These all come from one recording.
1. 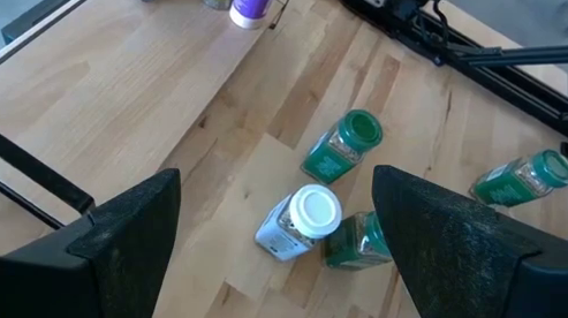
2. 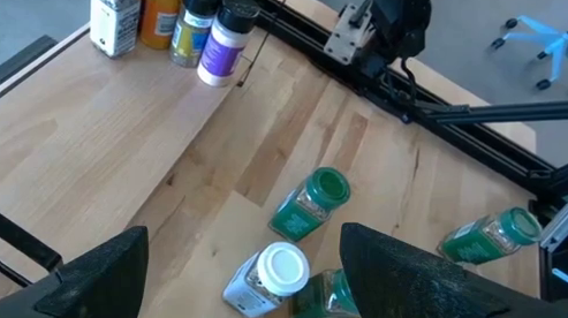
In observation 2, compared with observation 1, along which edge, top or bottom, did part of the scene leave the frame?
bottom
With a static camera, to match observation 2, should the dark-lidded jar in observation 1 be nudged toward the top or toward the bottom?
toward the bottom
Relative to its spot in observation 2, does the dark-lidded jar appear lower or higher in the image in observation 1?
higher
